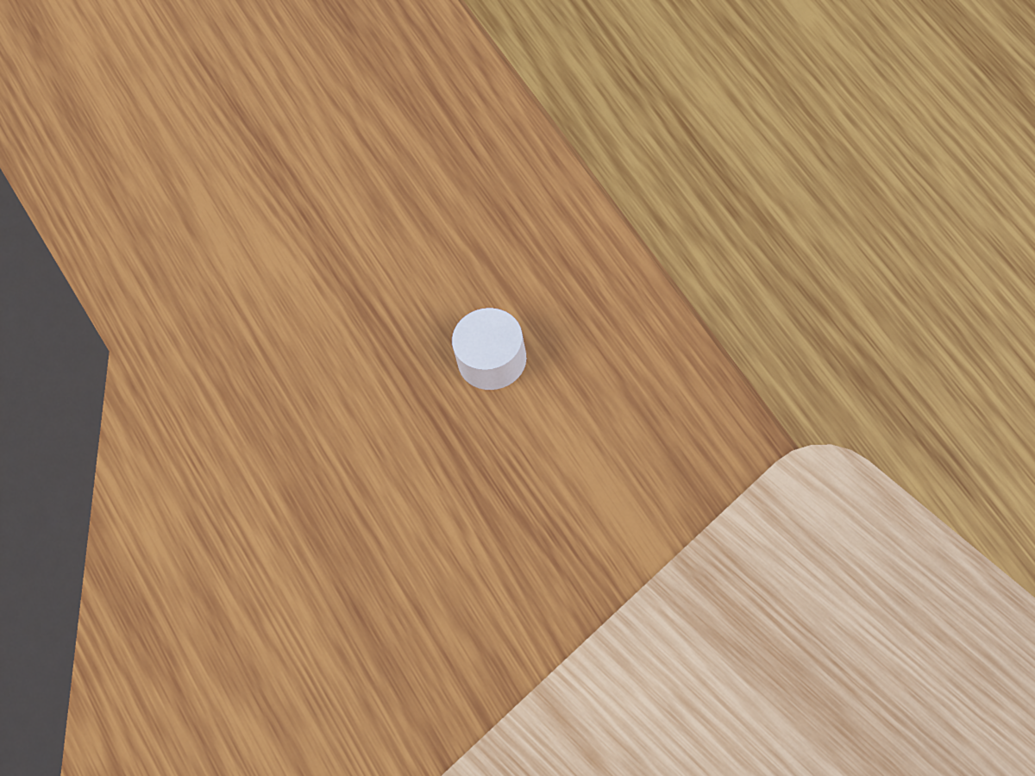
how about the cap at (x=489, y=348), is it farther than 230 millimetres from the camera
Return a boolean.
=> True
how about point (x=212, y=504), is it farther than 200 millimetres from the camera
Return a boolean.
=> True
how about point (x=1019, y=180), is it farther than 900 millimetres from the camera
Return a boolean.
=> True
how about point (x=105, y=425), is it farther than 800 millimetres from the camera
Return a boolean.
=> False
